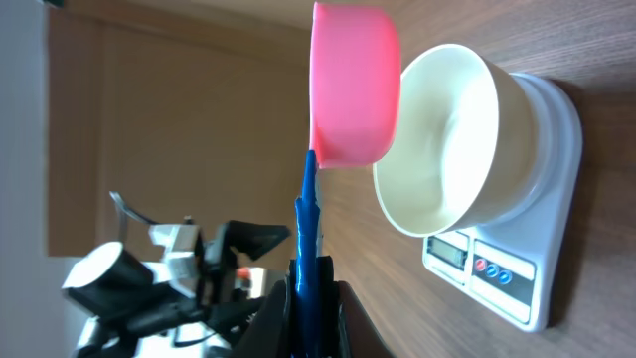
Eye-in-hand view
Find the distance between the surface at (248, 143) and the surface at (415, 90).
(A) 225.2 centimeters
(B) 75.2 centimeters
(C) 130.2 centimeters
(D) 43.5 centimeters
(B) 75.2 centimeters
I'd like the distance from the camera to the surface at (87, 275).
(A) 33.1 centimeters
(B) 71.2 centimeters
(A) 33.1 centimeters
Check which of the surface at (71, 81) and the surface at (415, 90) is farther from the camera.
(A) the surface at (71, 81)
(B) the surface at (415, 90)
(A) the surface at (71, 81)
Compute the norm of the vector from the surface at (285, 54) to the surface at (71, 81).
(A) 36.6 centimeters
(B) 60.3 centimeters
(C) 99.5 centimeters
(B) 60.3 centimeters
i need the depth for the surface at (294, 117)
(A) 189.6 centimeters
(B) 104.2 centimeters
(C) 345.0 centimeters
(B) 104.2 centimeters
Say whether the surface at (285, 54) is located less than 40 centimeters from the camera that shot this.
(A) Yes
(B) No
(B) No
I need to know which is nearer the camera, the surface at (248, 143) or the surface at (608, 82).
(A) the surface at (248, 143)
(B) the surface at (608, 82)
(B) the surface at (608, 82)
